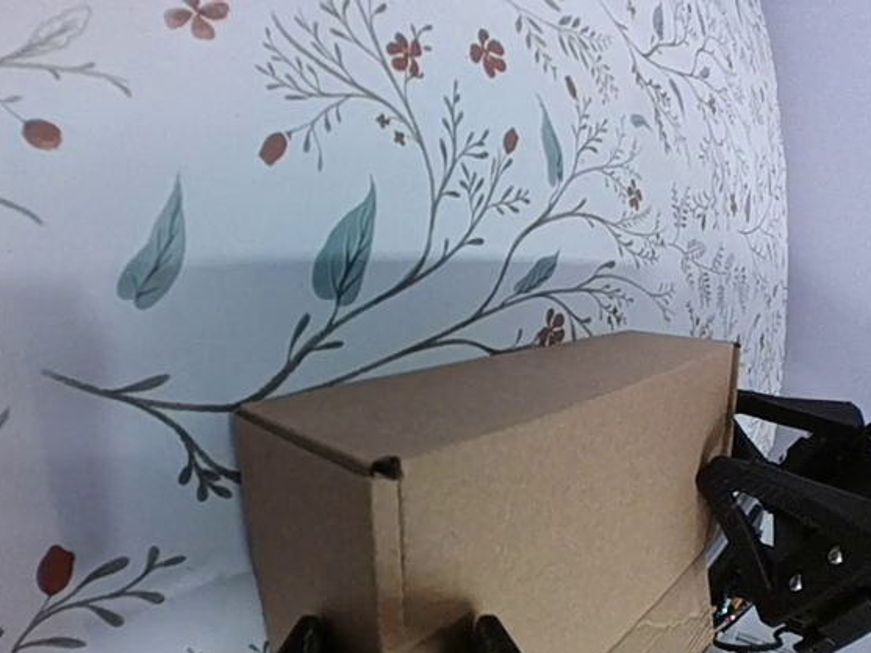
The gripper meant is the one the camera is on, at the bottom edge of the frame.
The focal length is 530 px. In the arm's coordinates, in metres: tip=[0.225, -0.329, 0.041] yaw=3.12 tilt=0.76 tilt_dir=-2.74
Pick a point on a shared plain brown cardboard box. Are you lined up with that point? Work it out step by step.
Shared plain brown cardboard box: pixel (515, 488)
Where the gripper would land if it went straight down: (398, 642)
Offset right in the image ≈ 0.019 m
Offset up in the image ≈ 0.030 m
Image right, in the arm's axes = (cos(yaw), sin(yaw)) = (cos(3.12), sin(3.12)) = (-1.000, 0.022)
Image up, in the arm's axes = (-sin(yaw), cos(yaw)) = (-0.022, -1.000)
Move = offset right · image right + offset up · image up = 0.019 · (-1.000, 0.022) + 0.030 · (-0.022, -1.000) = (-0.020, -0.030) m
Target = tip + move = (0.225, -0.329) + (-0.020, -0.030) = (0.205, -0.359) m
Distance to move = √((-0.020)² + (-0.030)²) = 0.036 m
Lined up (within 0.02 m)? 0.036 ≥ 0.02, so no
